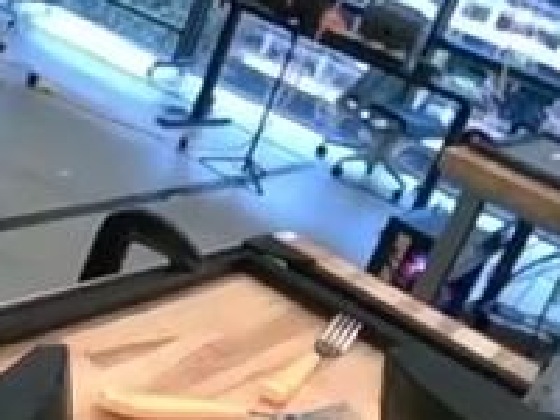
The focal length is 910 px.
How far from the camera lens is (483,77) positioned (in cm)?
458.2

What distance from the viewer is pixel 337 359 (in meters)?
0.785

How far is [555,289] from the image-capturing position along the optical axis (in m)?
3.141

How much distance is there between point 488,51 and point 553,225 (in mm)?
2641

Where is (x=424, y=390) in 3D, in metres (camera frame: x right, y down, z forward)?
(0.014, 0.019, 0.096)

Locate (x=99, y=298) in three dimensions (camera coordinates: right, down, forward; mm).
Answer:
(-140, 68, 684)

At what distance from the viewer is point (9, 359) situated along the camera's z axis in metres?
0.569

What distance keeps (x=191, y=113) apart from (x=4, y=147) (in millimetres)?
1415

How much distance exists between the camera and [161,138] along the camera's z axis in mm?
4460

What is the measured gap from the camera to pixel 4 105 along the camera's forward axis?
400.4cm

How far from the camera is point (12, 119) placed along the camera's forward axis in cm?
386.6

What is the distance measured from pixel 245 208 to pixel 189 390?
327.9cm

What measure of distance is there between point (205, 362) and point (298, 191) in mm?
3754

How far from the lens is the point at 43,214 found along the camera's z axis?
3.033 m

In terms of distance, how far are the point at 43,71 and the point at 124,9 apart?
645mm

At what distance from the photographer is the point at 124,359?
0.634 meters

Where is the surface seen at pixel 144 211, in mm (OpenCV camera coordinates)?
(-125, 1, 816)
